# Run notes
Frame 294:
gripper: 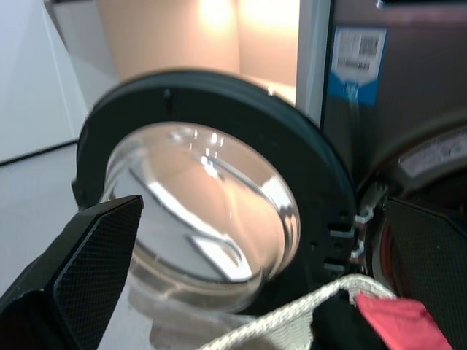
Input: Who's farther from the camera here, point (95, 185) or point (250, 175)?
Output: point (95, 185)
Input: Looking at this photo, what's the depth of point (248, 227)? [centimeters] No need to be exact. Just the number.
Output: 35
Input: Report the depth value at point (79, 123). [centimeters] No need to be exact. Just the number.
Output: 143
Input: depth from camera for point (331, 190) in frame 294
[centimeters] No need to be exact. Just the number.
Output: 31
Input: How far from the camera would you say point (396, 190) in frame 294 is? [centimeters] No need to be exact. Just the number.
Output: 32
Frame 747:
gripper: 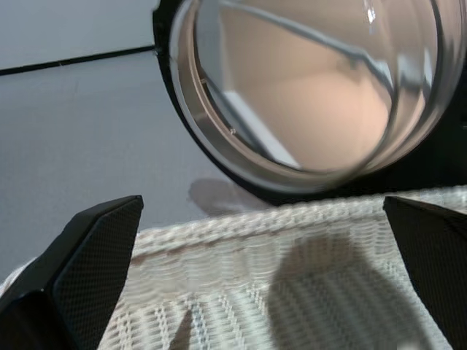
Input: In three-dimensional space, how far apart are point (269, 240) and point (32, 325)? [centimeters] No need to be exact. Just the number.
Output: 20
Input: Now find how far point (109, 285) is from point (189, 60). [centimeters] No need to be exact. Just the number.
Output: 31
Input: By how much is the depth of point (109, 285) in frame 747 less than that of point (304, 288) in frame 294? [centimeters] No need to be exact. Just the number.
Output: 32
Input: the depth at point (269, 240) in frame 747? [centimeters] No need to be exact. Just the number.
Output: 24
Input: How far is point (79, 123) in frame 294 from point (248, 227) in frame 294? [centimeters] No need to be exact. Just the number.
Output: 137
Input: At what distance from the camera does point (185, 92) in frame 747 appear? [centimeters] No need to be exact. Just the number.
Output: 36
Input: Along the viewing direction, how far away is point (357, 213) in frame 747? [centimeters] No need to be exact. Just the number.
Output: 25
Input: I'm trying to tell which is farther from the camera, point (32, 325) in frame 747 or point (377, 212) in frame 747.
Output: point (377, 212) in frame 747
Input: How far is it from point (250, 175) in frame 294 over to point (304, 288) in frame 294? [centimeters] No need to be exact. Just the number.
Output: 20
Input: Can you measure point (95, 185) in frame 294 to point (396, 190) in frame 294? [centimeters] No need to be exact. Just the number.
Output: 37
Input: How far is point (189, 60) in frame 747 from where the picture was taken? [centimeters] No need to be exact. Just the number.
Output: 34
